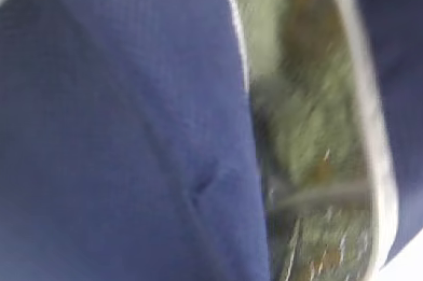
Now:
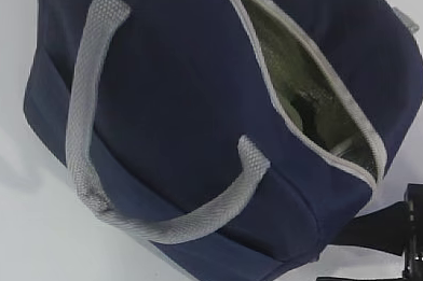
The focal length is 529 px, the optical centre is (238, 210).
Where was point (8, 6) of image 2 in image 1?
out of view
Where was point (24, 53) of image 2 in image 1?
out of view
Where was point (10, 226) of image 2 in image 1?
out of view
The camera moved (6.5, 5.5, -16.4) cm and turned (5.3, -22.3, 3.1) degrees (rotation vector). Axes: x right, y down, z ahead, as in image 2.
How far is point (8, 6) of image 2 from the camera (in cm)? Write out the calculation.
Match in image 1: out of view, so can't triangulate
Depth ~ 46.1 cm
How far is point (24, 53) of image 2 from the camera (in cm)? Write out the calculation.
Match in image 1: out of view, so can't triangulate
Depth ~ 45.4 cm
